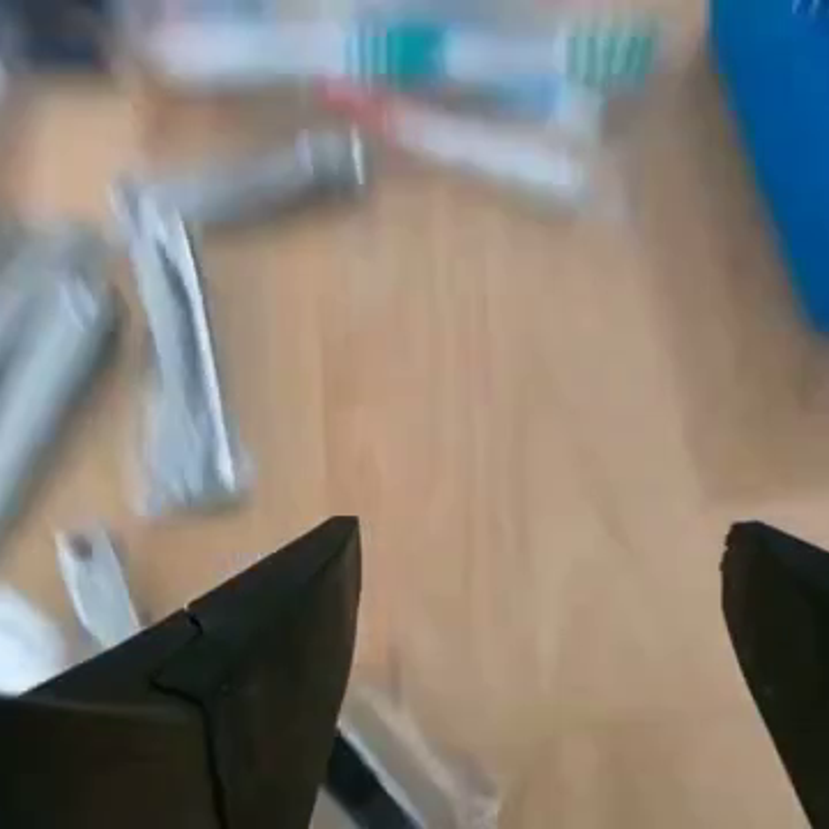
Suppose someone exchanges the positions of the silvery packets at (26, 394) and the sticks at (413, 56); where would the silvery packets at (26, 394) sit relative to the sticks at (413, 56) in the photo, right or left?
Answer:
right
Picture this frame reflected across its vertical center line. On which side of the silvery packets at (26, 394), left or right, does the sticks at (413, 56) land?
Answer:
left
